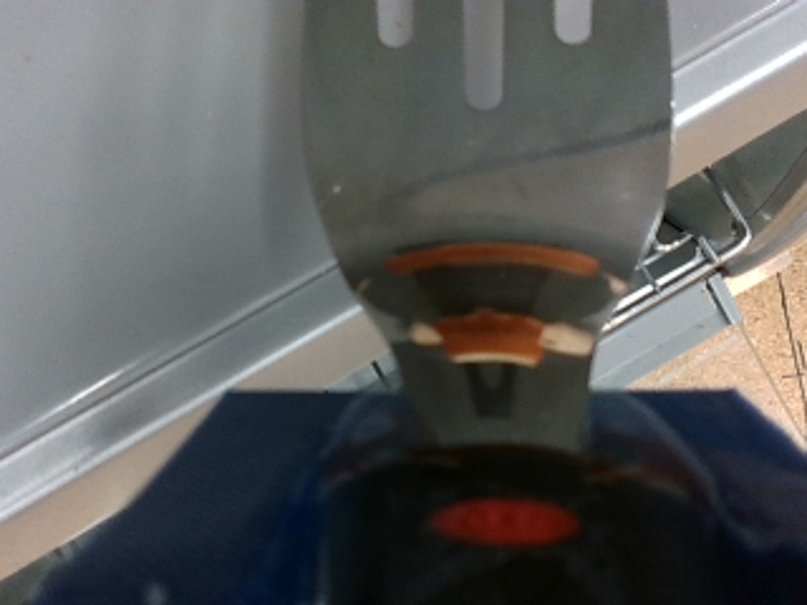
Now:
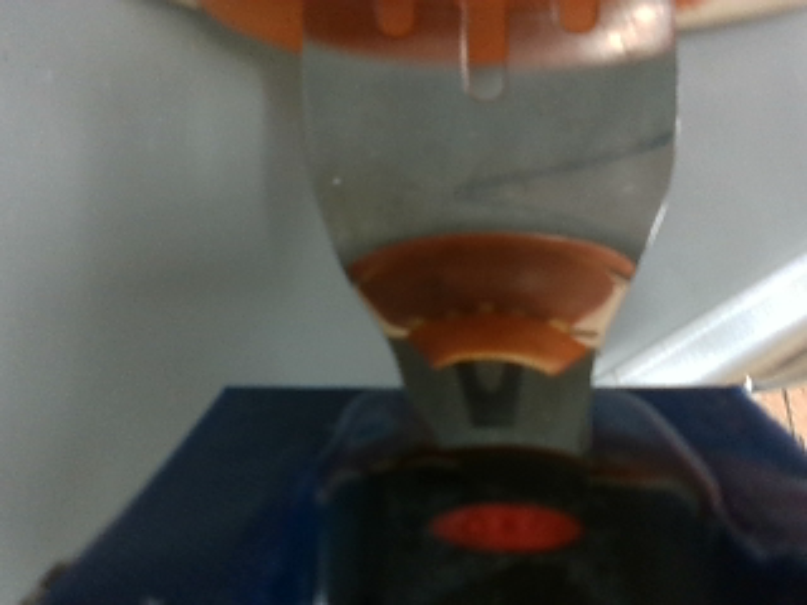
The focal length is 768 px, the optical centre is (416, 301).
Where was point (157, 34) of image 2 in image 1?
out of view
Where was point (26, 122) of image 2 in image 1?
out of view
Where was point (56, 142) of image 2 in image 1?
out of view
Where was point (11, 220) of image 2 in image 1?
out of view
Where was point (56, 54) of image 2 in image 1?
out of view
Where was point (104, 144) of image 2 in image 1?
out of view
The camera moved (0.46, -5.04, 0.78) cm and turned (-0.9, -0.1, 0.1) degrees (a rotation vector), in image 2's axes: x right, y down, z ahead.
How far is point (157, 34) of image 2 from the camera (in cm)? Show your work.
Match in image 1: out of view, so can't triangulate
Depth by eye ≈ 13.6 cm
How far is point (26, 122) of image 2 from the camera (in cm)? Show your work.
Match in image 1: out of view, so can't triangulate
Depth by eye ≈ 13.6 cm
